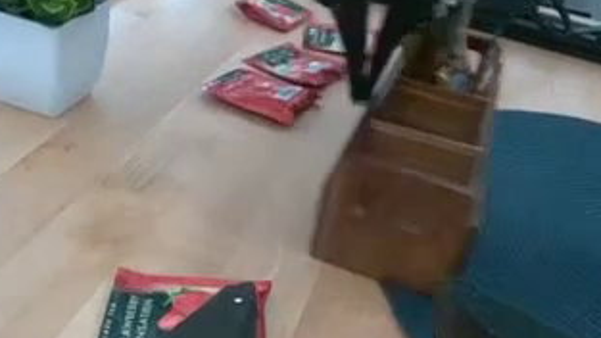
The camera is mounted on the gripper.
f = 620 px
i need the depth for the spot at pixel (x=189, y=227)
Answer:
34.5 cm.
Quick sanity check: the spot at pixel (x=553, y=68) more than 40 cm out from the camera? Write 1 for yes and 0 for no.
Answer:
1
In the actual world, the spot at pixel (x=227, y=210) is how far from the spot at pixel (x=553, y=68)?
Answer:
45.4 cm.
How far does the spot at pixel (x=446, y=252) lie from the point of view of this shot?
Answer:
31.6 cm.
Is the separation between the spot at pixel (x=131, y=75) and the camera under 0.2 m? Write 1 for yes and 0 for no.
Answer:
0
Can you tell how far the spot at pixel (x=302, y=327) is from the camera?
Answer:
30.1 cm.
